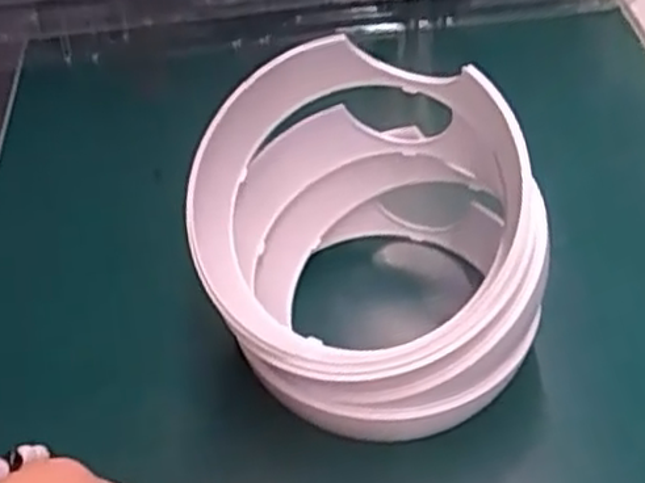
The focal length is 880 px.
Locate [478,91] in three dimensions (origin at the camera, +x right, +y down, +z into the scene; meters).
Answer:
(0.055, -0.053, 0.313)

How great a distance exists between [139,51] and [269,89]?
21.0 centimetres

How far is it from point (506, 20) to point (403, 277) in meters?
0.195

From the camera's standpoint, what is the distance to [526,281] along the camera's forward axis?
11.38 inches

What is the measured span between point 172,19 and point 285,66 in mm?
202

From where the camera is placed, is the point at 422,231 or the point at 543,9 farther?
the point at 543,9

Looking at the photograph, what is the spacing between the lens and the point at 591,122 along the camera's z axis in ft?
1.613

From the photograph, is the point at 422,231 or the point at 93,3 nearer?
the point at 422,231

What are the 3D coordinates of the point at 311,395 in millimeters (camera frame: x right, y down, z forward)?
(-4, 53, 303)

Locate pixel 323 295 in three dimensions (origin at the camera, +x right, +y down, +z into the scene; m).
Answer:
(0.001, 0.026, 0.415)

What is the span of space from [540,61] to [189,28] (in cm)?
20.6

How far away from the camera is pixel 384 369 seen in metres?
0.284

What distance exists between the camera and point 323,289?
0.412m

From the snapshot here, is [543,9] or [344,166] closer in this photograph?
[344,166]

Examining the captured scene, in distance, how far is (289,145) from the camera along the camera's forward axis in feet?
1.163

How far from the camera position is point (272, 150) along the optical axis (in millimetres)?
351

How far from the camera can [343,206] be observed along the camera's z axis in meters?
0.383

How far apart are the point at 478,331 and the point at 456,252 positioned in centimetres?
11.0

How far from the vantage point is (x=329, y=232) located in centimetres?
39.1

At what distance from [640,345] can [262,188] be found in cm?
16.1

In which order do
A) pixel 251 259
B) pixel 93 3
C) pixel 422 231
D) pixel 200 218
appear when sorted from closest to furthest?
pixel 200 218, pixel 251 259, pixel 422 231, pixel 93 3

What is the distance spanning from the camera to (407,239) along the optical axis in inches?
15.71

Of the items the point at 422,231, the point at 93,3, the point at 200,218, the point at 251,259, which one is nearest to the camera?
the point at 200,218
